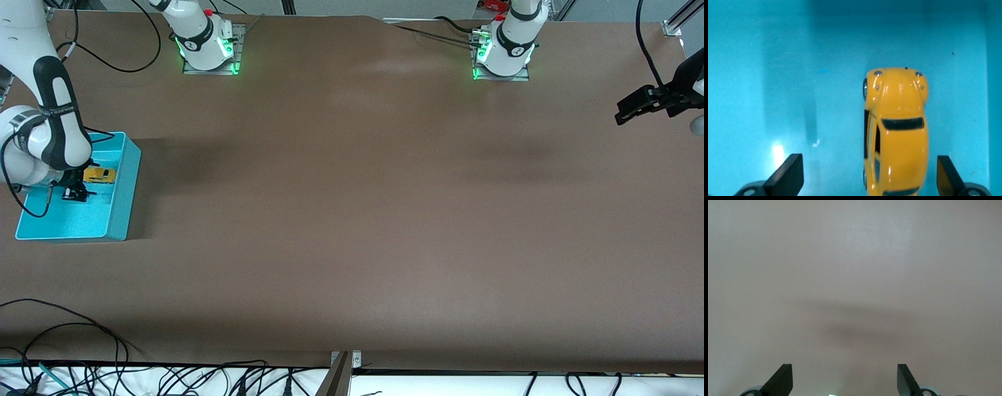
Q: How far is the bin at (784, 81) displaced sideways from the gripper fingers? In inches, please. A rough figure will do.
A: 3 inches left.
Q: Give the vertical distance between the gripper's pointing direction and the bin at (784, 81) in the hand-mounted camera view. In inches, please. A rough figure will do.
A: 2 inches up.
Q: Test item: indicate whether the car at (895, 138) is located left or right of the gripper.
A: Right.
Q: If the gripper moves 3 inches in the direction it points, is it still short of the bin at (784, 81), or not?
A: No.
